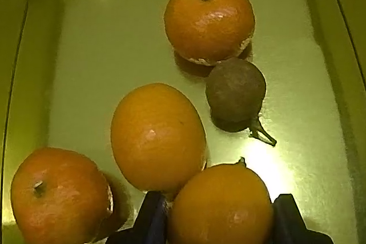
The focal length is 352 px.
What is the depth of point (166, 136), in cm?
11.8
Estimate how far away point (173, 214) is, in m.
0.11
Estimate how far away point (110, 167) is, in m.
0.14
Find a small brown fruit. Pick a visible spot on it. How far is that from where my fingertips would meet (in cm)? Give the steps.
Where the fingertips would meet: at (216, 202), depth: about 13.1 cm
Small brown fruit: at (236, 96), depth: about 13.3 cm
Ahead = object depth - fingertip depth = 13.3 - 13.1 = 0.2 cm
Right of the fingertips: about 0.8 cm
Down from the fingertips: about -4.0 cm
Total distance = sqrt(ahead^2 + right^2 + down^2) = sqrt(0.2^2 + 0.8^2 + (-4.0)^2) = 4.1 cm
